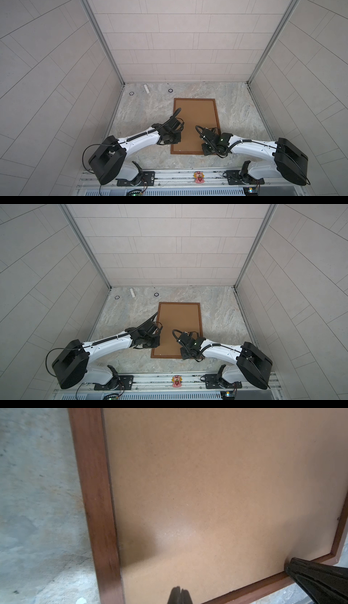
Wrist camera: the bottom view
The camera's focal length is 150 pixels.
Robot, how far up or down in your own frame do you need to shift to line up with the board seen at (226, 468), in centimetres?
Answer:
5.7 centimetres up
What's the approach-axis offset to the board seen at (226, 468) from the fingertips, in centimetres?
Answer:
6.2 centimetres
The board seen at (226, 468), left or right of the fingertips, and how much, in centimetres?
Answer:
4.1 centimetres right
